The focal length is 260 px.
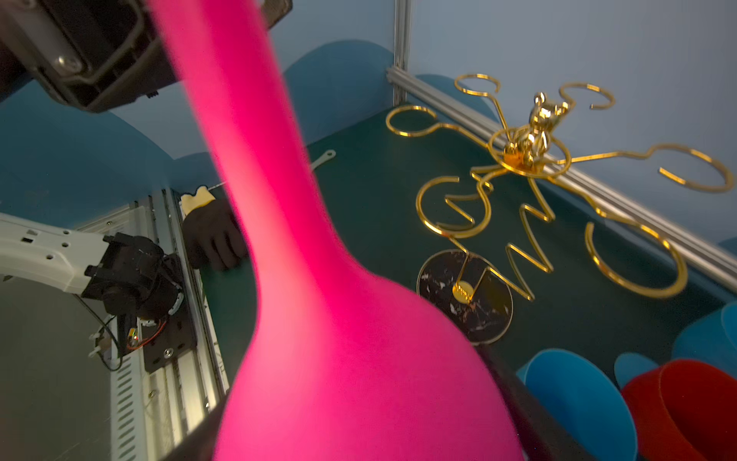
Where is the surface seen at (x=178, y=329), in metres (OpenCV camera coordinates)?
(-0.320, 0.185, 0.431)

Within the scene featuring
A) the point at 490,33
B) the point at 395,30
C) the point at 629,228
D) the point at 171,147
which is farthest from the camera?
the point at 395,30

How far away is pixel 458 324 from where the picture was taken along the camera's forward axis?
404 millimetres

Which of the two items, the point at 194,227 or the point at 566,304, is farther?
the point at 194,227

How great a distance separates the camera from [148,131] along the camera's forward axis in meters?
0.572

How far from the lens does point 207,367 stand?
0.404 metres

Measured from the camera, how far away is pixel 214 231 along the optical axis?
52.6 centimetres

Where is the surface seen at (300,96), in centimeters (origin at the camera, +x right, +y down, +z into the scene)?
(-19.4, -29.6, 71.5)

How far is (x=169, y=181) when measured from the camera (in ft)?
2.143

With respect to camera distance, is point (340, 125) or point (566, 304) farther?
point (340, 125)

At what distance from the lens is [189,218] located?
21.58 inches

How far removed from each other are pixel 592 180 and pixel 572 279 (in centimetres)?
18.4

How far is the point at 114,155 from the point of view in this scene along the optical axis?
563mm

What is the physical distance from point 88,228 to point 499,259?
0.892 m

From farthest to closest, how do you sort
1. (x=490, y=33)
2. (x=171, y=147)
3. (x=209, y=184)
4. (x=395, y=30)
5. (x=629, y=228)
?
(x=395, y=30) > (x=209, y=184) > (x=171, y=147) > (x=490, y=33) > (x=629, y=228)

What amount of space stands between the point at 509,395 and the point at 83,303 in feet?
2.218

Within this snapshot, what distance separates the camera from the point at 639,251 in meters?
0.487

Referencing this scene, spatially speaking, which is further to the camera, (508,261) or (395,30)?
(395,30)

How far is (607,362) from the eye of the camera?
37.9 centimetres

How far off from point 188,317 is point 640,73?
2.711 feet

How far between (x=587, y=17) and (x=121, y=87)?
617 mm

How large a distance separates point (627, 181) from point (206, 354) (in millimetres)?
793

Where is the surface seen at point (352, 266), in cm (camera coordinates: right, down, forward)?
(-0.4, 1.3, 6.4)
